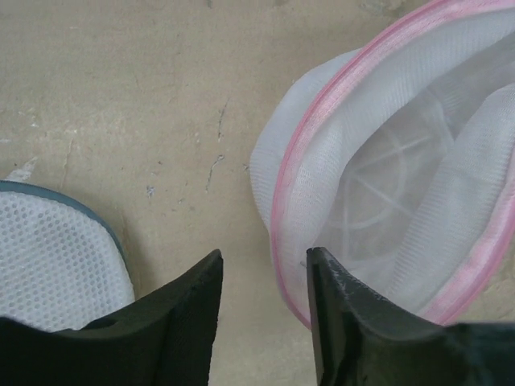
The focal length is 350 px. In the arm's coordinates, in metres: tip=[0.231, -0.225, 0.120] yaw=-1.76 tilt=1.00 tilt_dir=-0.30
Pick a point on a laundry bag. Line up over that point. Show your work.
Laundry bag: pixel (405, 138)
Going straight down, the gripper lands at: (250, 252)
Error right in the picture ≈ 0.120 m
Error up in the picture ≈ 0.091 m
Picture right, in the arm's axes = (cos(yaw), sin(yaw)) = (cos(-1.76), sin(-1.76)) = (-0.188, -0.982)
Picture up, in the arm's axes = (-sin(yaw), cos(yaw)) = (0.982, -0.188)
Move = error right × picture right + error up × picture up = 0.120 × (-0.188, -0.982) + 0.091 × (0.982, -0.188) = (0.067, -0.135) m
Goal = tip + move = (0.231, -0.225) + (0.067, -0.135) = (0.298, -0.360) m
Length of the move = √(0.067² + (-0.135)²) = 0.151 m
Lined up already (within 0.02 m)? 0.151 ≥ 0.02, so no
